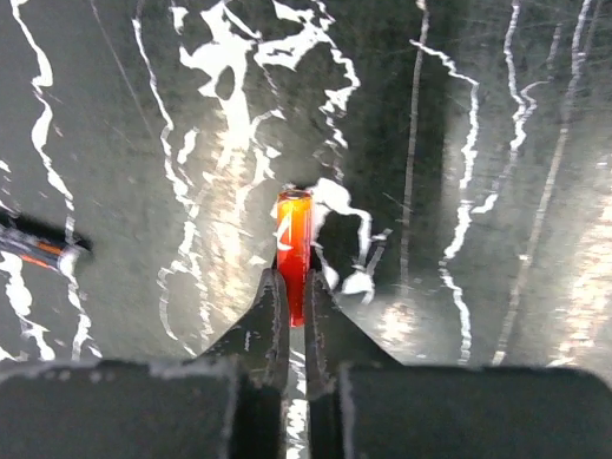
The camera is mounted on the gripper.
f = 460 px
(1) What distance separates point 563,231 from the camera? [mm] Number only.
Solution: 135
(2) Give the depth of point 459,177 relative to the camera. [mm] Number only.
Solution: 134
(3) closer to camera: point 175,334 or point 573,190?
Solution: point 573,190
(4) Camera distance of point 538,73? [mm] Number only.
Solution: 121
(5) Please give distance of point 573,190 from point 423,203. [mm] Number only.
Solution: 42
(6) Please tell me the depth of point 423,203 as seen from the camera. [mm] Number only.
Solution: 138
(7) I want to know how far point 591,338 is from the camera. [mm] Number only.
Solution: 145
